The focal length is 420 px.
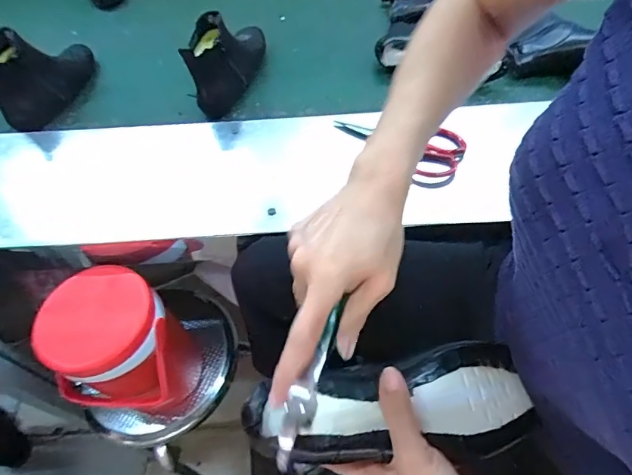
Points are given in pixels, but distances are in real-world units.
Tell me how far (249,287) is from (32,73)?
507mm

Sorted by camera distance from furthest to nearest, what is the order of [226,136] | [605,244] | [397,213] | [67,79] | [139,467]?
[139,467], [67,79], [226,136], [397,213], [605,244]

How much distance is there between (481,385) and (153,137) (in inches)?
23.96

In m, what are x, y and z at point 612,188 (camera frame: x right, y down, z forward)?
(0.128, -0.021, 0.175)

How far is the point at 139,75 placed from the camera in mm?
816

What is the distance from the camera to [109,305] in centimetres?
54.2

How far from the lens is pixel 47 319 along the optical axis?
1.774 feet

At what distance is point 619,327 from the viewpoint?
172 mm

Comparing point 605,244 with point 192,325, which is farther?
point 192,325

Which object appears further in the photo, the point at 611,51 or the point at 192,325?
the point at 192,325

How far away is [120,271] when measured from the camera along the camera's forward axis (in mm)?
590

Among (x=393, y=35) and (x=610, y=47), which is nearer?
(x=610, y=47)

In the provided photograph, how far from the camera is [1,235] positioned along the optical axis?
1.980 ft

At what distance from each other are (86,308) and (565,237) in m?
0.54

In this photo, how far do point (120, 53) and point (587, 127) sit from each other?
919 mm

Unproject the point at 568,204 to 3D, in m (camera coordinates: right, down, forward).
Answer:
(0.117, -0.015, 0.190)

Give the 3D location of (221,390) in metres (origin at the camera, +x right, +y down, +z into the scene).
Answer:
(-0.167, 0.271, 0.763)

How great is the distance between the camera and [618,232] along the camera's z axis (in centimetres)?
17.4

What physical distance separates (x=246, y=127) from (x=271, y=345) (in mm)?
356

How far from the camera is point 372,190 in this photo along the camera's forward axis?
290 millimetres

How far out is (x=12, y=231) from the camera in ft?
2.05

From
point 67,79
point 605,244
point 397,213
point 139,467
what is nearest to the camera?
point 605,244

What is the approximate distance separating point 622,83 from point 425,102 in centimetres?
14.6
